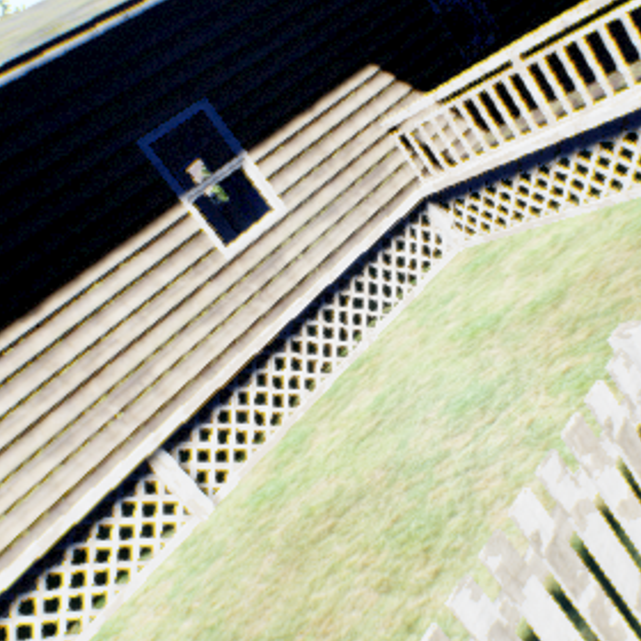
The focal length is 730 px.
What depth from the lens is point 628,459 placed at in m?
2.85

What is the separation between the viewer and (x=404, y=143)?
9.88 meters

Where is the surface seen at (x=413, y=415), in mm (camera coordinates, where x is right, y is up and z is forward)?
(888, -883, 6817)

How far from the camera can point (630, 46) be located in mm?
9386

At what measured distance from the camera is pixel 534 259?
813cm

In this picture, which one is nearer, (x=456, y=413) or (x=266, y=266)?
(x=456, y=413)

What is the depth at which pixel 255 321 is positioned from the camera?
8486 millimetres

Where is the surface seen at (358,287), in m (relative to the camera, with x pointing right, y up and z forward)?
(0.67, 0.56, 12.14)

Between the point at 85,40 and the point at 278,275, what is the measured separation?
3256 millimetres

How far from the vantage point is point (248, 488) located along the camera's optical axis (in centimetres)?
791

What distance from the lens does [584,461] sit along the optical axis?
2.73m

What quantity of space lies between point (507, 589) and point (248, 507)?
5.30 metres

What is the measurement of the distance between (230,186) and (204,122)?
1.28 m

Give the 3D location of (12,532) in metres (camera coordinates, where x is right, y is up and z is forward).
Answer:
(-2.81, -1.94, 7.04)

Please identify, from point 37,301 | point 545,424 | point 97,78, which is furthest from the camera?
point 97,78

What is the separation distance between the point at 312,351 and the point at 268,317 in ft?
7.30

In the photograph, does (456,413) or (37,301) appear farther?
(37,301)

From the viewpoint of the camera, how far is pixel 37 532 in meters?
7.14

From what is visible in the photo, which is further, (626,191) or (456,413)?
(626,191)

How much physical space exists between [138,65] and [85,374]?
11.2 feet

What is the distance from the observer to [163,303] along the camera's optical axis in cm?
798

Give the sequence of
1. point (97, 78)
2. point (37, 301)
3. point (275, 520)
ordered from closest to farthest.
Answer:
1. point (275, 520)
2. point (37, 301)
3. point (97, 78)

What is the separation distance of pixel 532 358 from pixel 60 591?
16.3 feet
